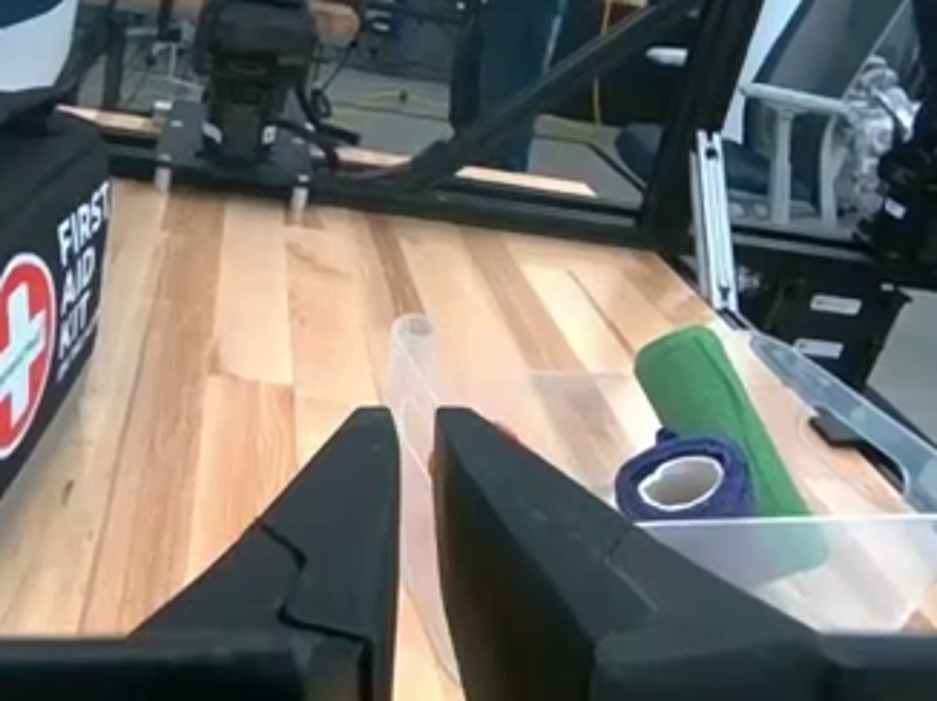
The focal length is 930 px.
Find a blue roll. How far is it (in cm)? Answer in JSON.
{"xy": [682, 481], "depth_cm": 30.2}
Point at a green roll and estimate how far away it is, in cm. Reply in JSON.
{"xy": [688, 377], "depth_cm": 39.9}
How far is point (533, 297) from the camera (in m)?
0.665
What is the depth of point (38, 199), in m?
0.317
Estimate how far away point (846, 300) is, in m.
0.837
